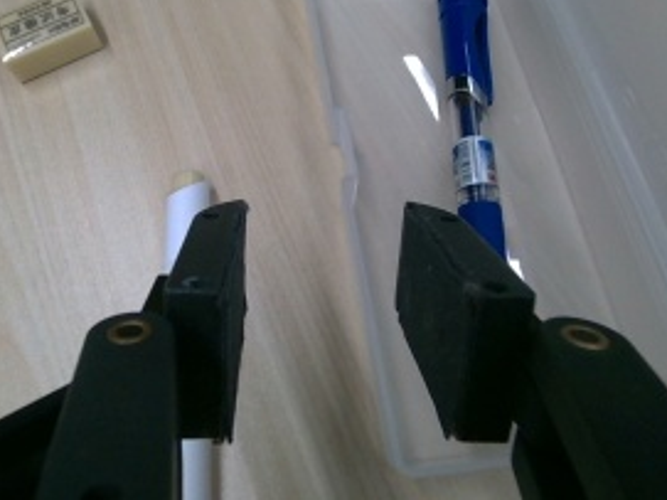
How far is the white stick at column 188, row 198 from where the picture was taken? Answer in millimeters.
approx. 154 millimeters
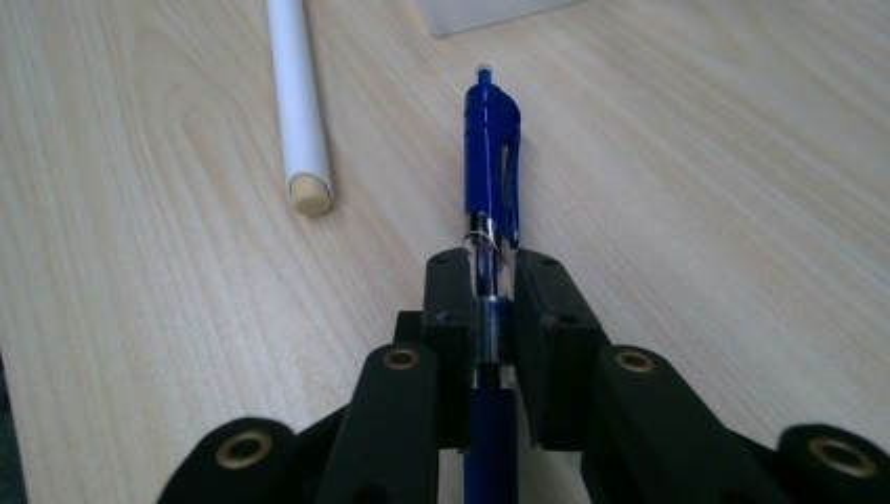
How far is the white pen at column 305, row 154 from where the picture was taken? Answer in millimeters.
approx. 132 millimeters
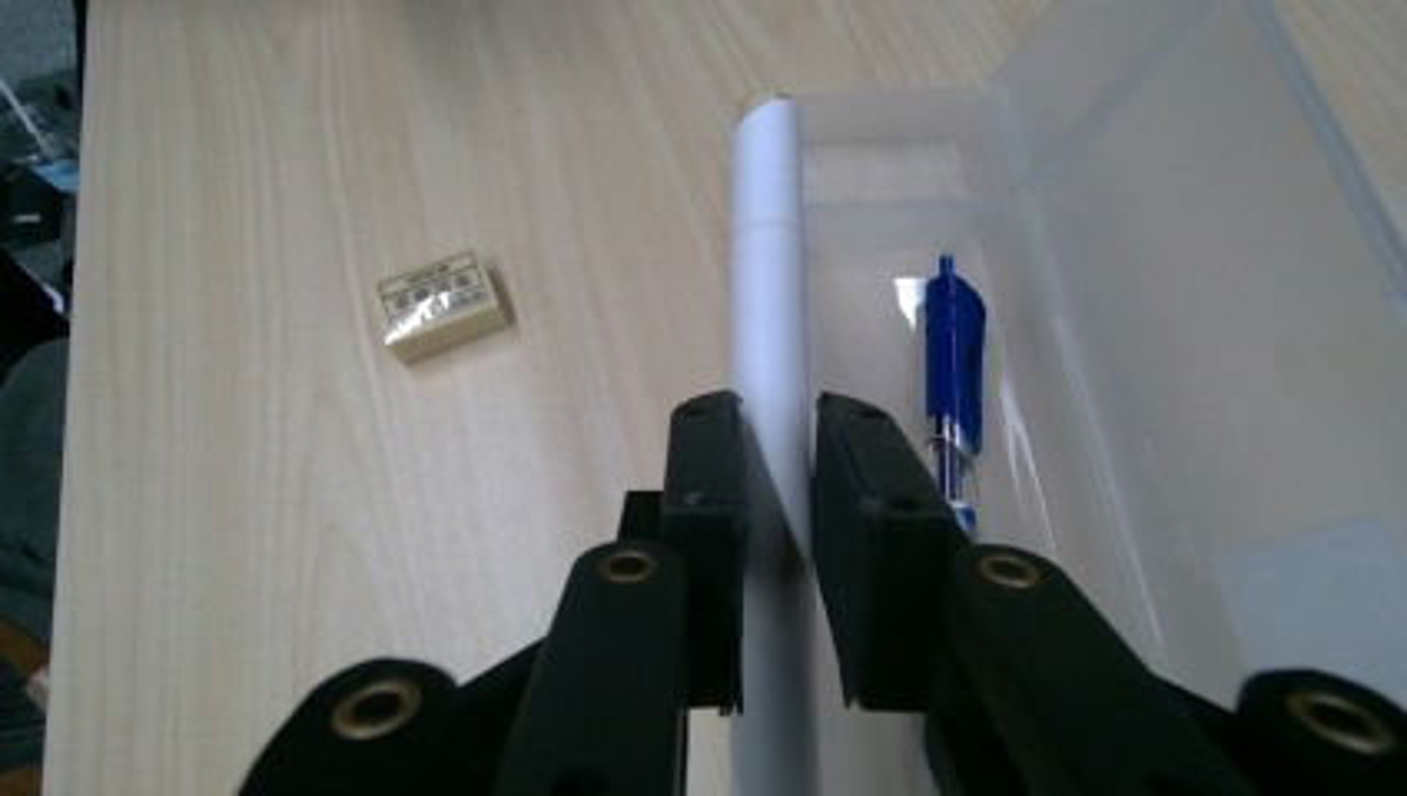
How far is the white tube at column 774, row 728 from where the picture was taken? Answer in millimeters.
approx. 86 millimeters
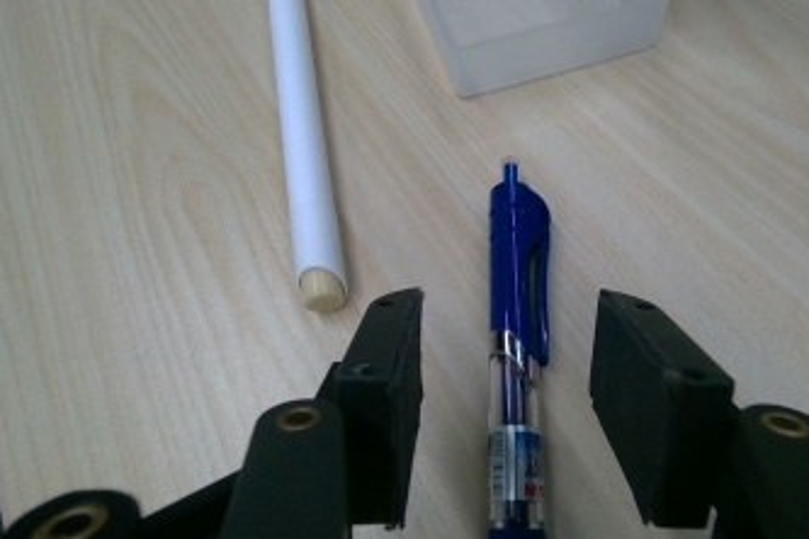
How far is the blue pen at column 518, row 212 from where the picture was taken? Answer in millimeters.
approx. 138 millimeters
